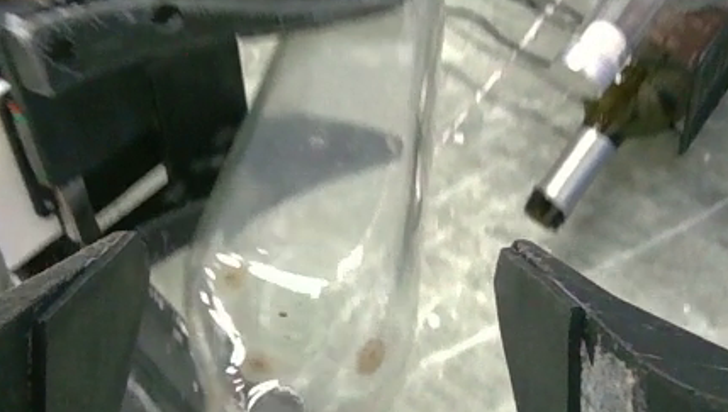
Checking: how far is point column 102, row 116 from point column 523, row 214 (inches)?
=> 14.6 in
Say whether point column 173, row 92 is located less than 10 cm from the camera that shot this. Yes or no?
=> No
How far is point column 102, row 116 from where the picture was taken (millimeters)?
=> 244 mm
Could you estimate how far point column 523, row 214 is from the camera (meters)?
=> 0.549 m
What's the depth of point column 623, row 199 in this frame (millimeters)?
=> 531 mm
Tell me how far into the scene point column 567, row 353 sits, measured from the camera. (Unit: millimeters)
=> 101 mm
